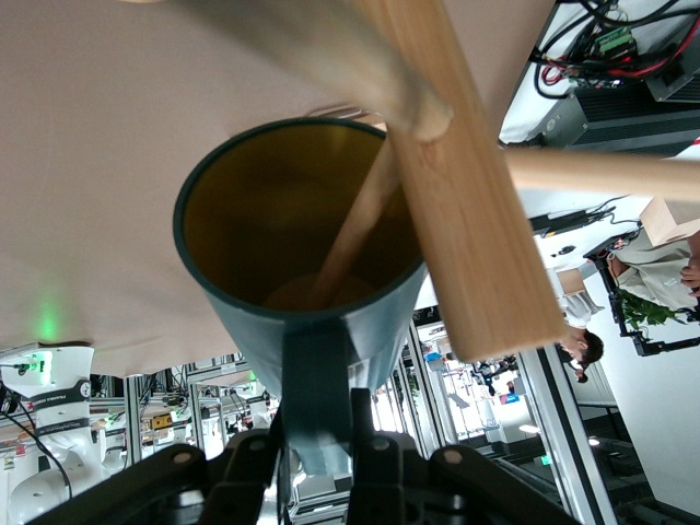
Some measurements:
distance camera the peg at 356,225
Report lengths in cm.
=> Approx. 13 centimetres
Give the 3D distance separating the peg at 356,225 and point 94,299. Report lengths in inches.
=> Approx. 33 inches
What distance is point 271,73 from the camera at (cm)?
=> Approx. 39 centimetres
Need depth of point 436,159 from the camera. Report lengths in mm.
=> Approx. 93 millimetres
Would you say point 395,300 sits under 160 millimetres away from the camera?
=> Yes
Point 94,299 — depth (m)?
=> Approx. 0.81 metres
